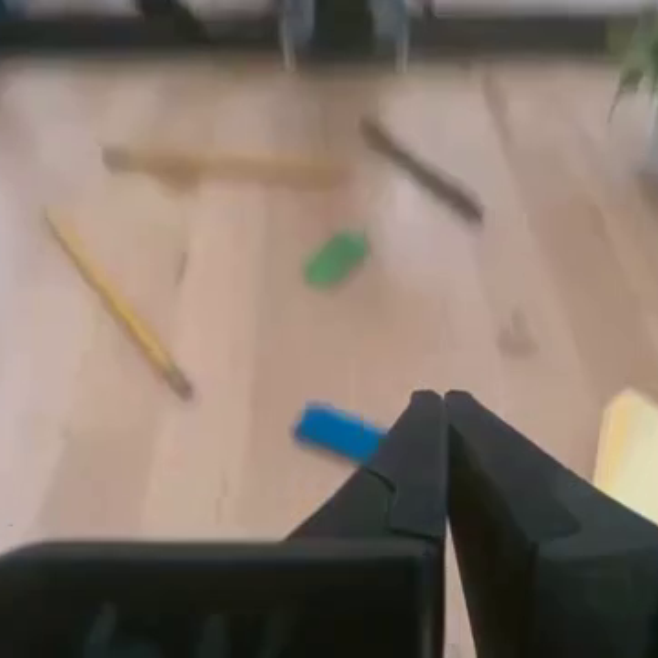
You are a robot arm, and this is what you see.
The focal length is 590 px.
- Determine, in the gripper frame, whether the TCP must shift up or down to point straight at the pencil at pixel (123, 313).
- It's down.
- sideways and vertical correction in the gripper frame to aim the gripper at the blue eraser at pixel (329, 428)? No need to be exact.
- Shift 42 mm left and 101 mm down.
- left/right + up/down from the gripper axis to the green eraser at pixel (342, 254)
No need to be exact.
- It's 43 mm left and 40 mm down.
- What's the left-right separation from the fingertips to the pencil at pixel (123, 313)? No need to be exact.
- Maybe 170 mm left.
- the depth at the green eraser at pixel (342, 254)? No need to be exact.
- It's roughly 393 mm from the lens.
